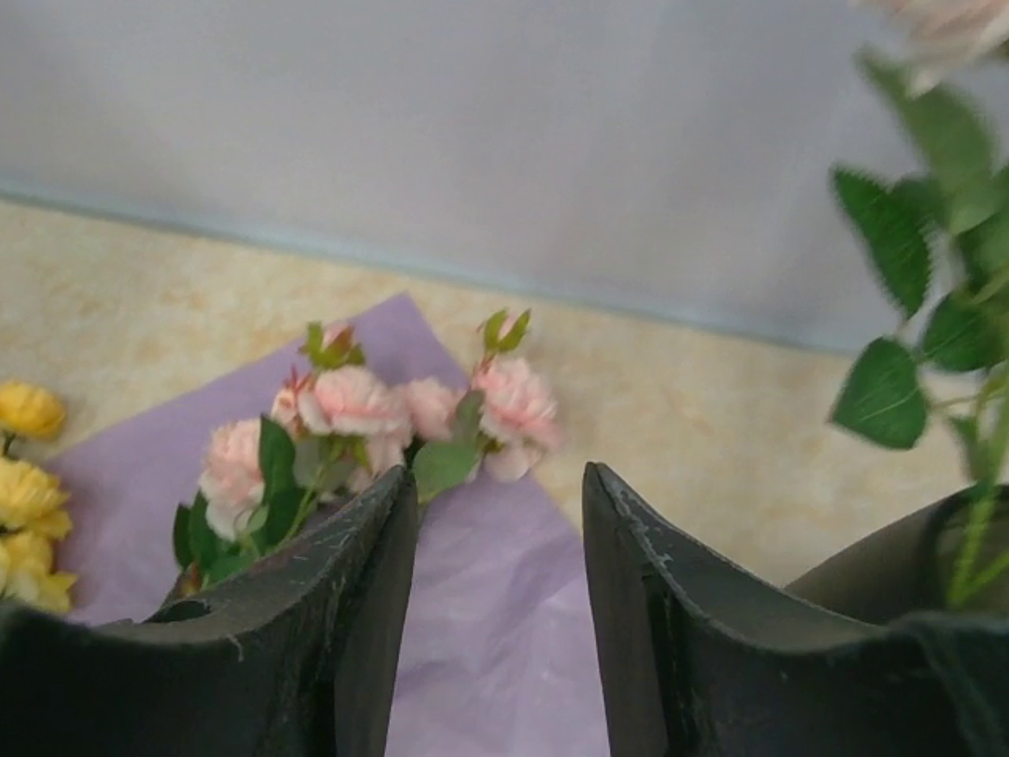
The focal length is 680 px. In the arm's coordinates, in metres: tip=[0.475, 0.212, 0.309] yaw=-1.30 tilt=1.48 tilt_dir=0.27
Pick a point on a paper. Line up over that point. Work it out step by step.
Paper: at (500, 674)
Going straight down, the gripper lands at: (516, 708)
Offset right in the picture ≈ -0.009 m
Offset up in the picture ≈ 0.019 m
Picture right, in the arm's axes = (cos(yaw), sin(yaw)) = (cos(-1.30), sin(-1.30)) = (0.267, -0.964)
Picture up, in the arm's axes = (-sin(yaw), cos(yaw)) = (0.964, 0.267)
Move = offset right × picture right + offset up × picture up = -0.009 × (0.267, -0.964) + 0.019 × (0.964, 0.267) = (0.016, 0.014) m
Goal = tip + move = (0.475, 0.212) + (0.016, 0.014) = (0.491, 0.226) m
Distance to move = √(0.016² + 0.014²) = 0.021 m
Already lined up (within 0.02 m)? 0.021 ≥ 0.02, so no
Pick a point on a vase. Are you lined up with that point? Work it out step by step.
Vase: at (882, 582)
Going straight down, the gripper lands at: (516, 708)
Offset right in the picture ≈ 0.132 m
Offset up in the picture ≈ 0.011 m
Picture right, in the arm's axes = (cos(yaw), sin(yaw)) = (cos(-1.30), sin(-1.30)) = (0.267, -0.964)
Picture up, in the arm's axes = (-sin(yaw), cos(yaw)) = (0.964, 0.267)
Move = offset right × picture right + offset up × picture up = 0.132 × (0.267, -0.964) + 0.011 × (0.964, 0.267) = (0.046, -0.124) m
Goal = tip + move = (0.475, 0.212) + (0.046, -0.124) = (0.521, 0.088) m
Distance to move = √(0.046² + (-0.124)²) = 0.132 m
Lined up (within 0.02 m)? 0.132 ≥ 0.02, so no
